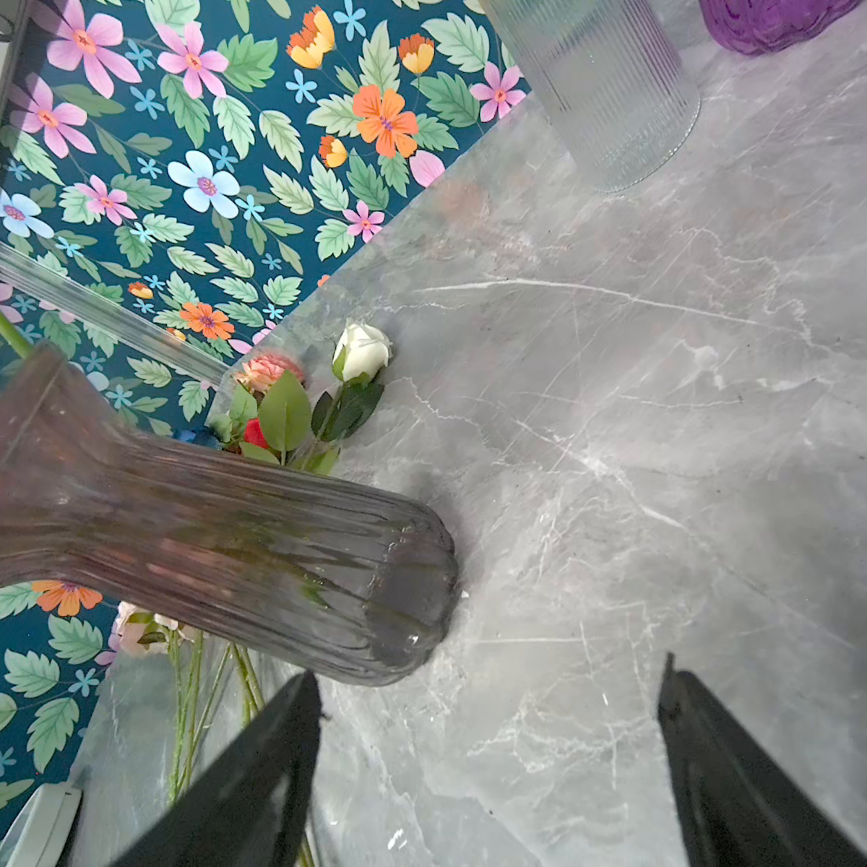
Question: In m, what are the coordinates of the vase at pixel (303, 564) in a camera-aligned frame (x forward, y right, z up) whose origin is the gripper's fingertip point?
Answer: (0.139, -0.087, -0.015)

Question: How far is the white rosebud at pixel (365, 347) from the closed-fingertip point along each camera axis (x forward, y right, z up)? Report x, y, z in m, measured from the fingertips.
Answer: (0.345, -0.108, 0.111)

